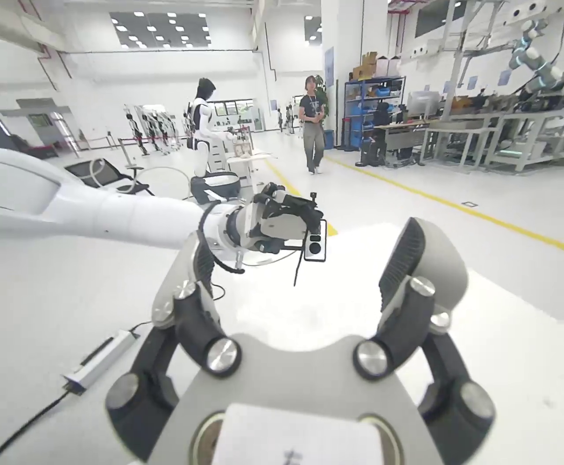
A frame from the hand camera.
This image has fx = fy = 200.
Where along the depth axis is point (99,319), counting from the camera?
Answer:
Around 124.6 centimeters
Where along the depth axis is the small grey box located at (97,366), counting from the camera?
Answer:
Around 94.4 centimeters
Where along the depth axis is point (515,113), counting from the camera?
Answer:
Around 269.9 centimeters
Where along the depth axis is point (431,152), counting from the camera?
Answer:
Around 386.1 centimeters
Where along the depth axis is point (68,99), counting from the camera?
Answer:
Around 479.1 centimeters
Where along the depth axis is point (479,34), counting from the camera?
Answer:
Around 322.0 centimeters
